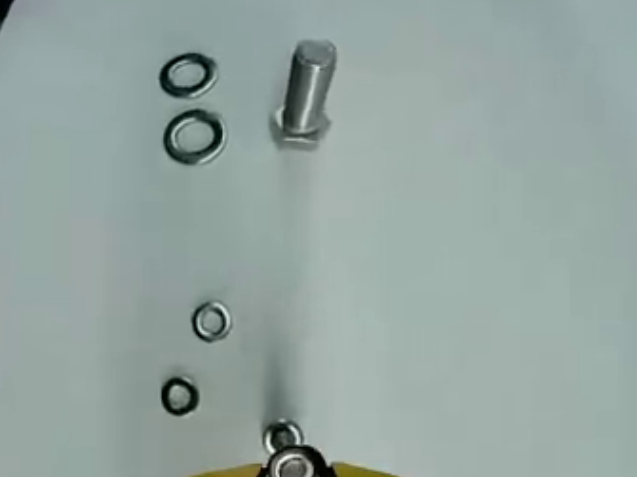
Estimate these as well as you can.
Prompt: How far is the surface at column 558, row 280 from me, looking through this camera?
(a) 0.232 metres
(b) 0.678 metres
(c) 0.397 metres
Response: a

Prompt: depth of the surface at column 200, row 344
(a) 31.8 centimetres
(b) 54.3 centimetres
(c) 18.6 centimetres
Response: c

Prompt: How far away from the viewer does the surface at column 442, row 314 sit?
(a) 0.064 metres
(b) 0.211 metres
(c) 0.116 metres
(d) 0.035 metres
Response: b

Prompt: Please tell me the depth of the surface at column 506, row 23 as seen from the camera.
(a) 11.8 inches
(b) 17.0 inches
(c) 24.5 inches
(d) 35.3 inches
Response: a

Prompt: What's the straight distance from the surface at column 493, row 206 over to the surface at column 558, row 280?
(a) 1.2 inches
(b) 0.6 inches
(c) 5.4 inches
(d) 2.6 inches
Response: d

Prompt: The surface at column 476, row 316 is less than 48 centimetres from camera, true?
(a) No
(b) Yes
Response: b

